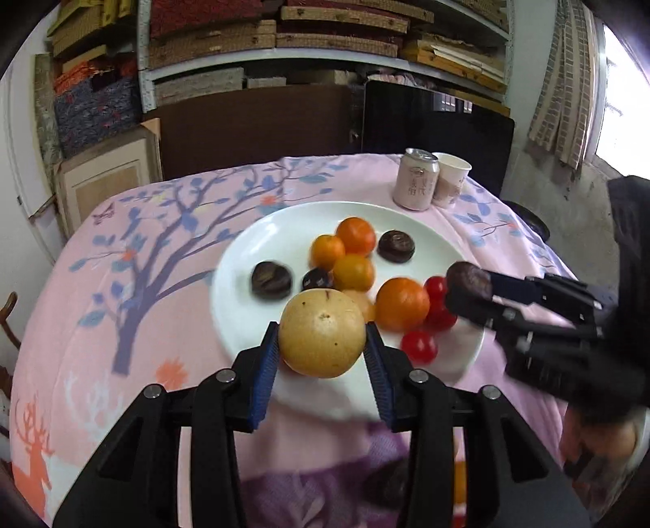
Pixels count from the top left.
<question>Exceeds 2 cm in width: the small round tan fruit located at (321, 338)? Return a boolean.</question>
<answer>True</answer>
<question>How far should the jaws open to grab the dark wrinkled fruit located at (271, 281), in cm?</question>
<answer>3.8</answer>
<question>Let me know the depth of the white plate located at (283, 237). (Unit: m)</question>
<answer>0.280</answer>
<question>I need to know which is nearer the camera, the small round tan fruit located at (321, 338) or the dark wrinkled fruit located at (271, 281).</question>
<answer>small round tan fruit</answer>
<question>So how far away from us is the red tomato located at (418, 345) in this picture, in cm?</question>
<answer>17.3</answer>
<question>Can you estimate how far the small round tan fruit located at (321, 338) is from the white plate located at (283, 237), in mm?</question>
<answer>191</answer>
